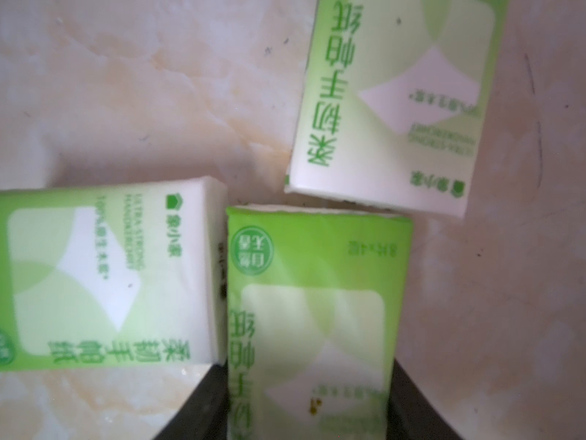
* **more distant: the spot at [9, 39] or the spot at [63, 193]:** spot at [9, 39]
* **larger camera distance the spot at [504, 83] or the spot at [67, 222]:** spot at [504, 83]
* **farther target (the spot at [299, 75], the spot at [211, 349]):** spot at [299, 75]
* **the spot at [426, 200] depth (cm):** 6.9
